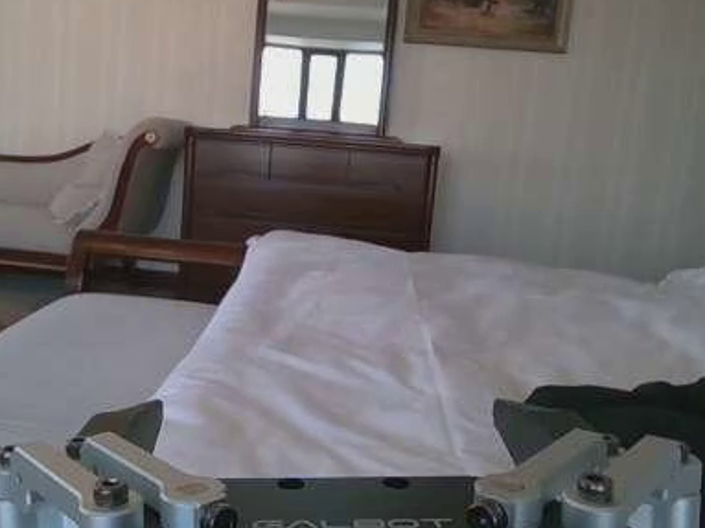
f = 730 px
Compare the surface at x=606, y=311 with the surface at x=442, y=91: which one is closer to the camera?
The surface at x=606, y=311
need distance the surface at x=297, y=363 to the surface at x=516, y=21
Approx. 10.6 feet
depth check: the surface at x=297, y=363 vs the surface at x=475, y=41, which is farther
The surface at x=475, y=41
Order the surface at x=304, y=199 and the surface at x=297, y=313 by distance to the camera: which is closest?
The surface at x=297, y=313
